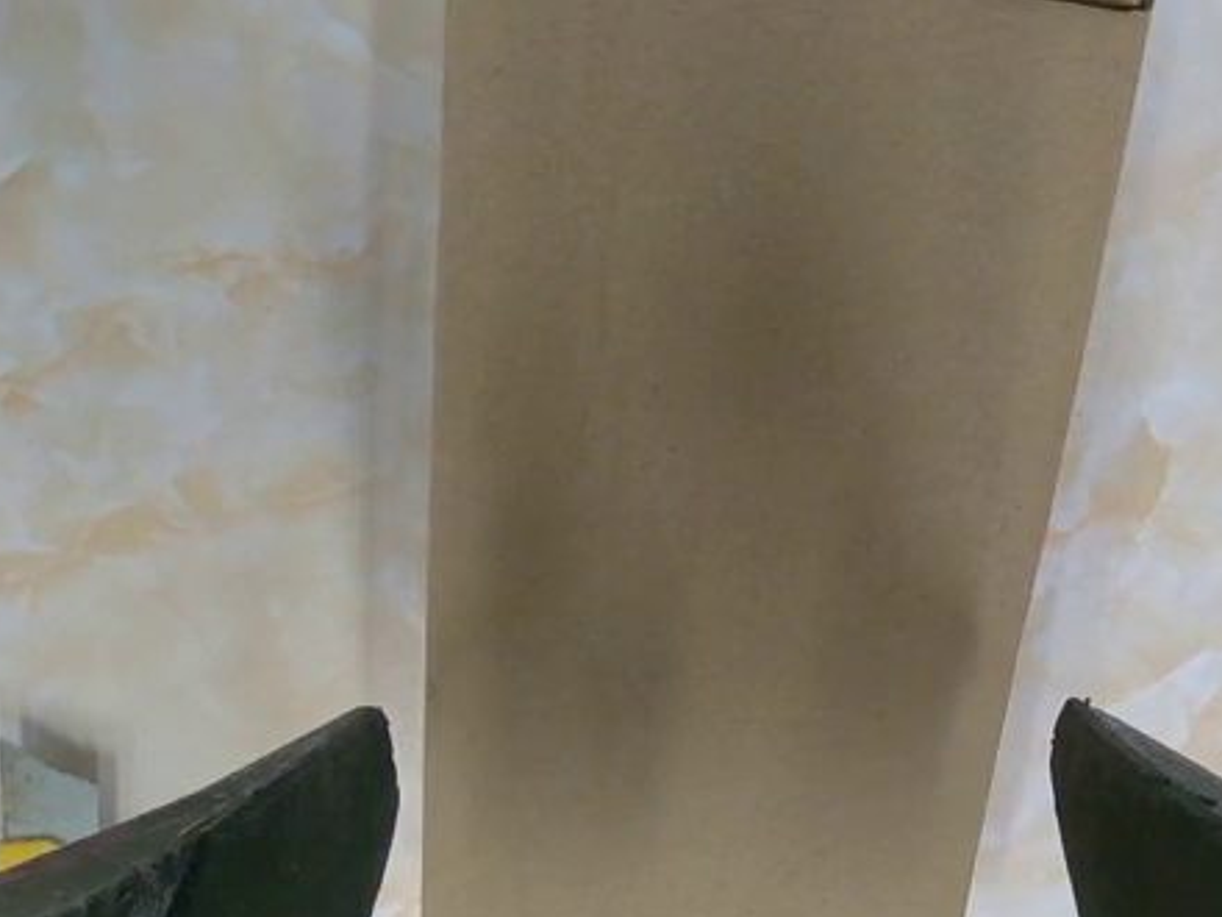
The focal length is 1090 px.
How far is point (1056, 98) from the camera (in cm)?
14.7
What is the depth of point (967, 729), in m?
0.174
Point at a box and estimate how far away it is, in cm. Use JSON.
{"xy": [784, 162], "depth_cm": 14.4}
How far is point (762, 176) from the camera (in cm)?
14.4
